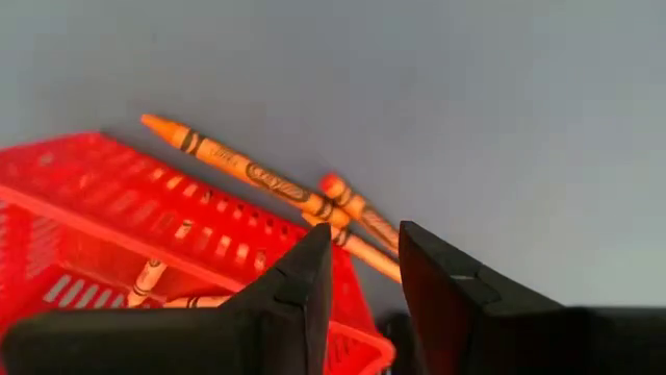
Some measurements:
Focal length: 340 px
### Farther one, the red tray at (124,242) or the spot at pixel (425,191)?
The spot at pixel (425,191)

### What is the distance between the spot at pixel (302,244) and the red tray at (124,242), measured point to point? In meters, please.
Roughly 0.05 meters

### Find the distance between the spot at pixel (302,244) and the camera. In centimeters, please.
Roughly 9 centimeters

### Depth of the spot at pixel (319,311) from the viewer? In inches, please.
Roughly 3 inches

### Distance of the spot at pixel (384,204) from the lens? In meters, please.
Roughly 0.15 meters

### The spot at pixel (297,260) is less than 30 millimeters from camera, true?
No

